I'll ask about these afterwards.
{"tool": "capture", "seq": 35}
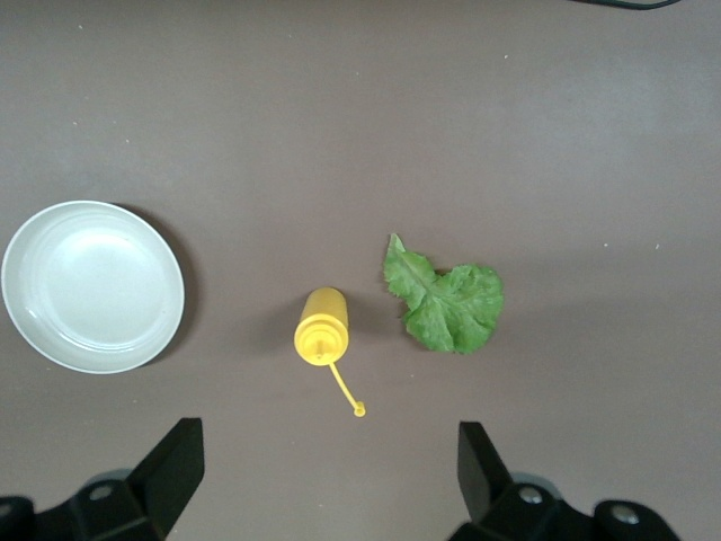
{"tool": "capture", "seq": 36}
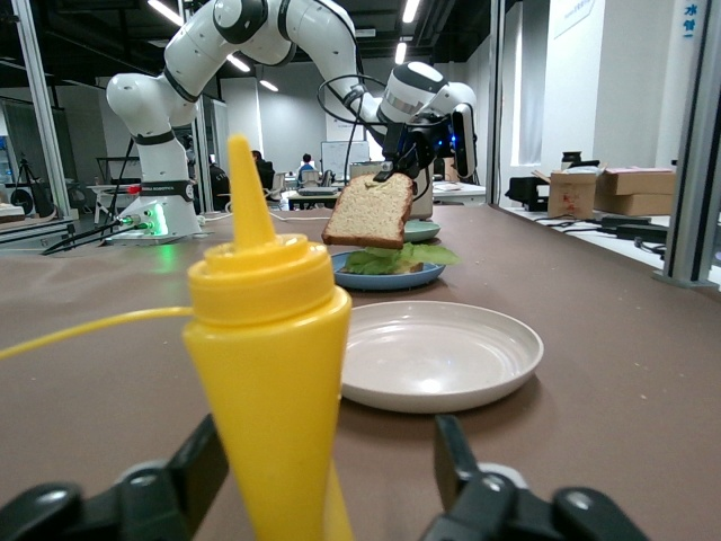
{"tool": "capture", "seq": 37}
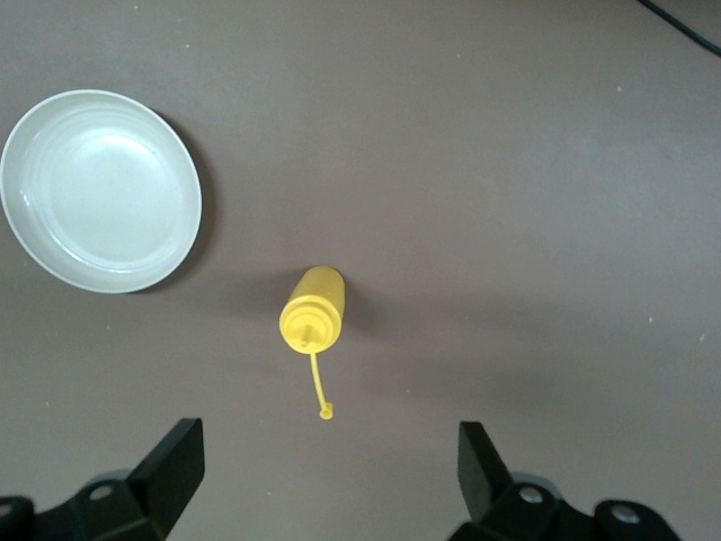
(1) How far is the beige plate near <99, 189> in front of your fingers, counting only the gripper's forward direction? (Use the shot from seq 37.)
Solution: Looks like 11.8 inches.
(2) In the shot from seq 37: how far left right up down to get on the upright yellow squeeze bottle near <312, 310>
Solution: Roughly 1.0 inches left and 0.4 inches up.
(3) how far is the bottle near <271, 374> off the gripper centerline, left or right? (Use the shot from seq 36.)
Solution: 0.4 inches left, approximately.
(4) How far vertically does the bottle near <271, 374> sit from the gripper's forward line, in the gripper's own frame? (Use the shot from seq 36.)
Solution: Go 1.7 inches up.
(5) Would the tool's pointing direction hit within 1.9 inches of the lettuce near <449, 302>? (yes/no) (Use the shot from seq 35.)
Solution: no
